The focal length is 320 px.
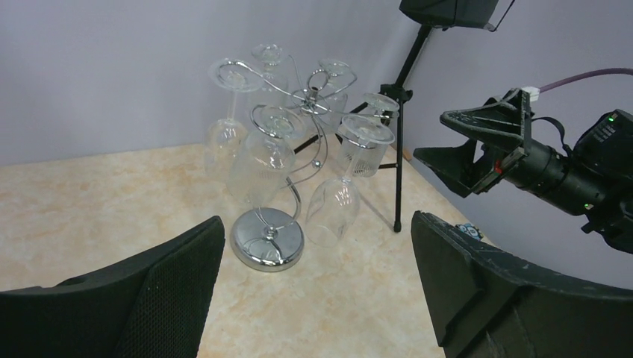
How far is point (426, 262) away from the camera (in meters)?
0.13

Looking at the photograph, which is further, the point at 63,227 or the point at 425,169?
the point at 425,169

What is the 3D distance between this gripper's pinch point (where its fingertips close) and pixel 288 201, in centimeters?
60.8

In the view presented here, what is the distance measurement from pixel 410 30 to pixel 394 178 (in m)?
0.45

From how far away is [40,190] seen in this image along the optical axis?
1.918ft

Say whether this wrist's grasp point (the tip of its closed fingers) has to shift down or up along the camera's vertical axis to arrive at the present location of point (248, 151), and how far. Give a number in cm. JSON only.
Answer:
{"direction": "up", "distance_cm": 5.2}

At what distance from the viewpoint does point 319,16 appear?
0.77 meters

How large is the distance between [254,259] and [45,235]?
34.5 centimetres

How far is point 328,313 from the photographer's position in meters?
0.57

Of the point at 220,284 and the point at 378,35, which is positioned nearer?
the point at 220,284

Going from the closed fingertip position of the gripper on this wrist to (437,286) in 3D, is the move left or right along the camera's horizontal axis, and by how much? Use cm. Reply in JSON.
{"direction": "right", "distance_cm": 4.3}

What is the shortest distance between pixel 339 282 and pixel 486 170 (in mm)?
370

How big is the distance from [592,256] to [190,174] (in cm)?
94.9

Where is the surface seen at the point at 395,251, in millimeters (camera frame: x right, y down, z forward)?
(169, 166, 735)

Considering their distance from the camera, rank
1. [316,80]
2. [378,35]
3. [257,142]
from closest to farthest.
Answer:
1. [257,142]
2. [316,80]
3. [378,35]

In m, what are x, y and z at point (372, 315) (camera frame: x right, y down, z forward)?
(0.095, 0.255, 0.598)

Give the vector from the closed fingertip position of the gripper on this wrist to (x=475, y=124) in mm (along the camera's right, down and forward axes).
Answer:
(161, -77, 188)

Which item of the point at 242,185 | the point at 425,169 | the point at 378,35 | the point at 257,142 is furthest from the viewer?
the point at 425,169

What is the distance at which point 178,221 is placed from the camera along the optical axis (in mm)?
622

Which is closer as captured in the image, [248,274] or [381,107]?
[381,107]

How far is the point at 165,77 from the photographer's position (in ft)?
2.16

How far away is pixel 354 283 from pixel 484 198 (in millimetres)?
526

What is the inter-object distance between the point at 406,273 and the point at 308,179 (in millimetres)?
324

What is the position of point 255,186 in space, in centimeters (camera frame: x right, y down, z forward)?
(-8.2, 0.9, 39.9)

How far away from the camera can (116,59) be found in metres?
0.59

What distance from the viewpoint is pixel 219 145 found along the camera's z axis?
0.45m

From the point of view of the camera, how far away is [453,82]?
94.1cm
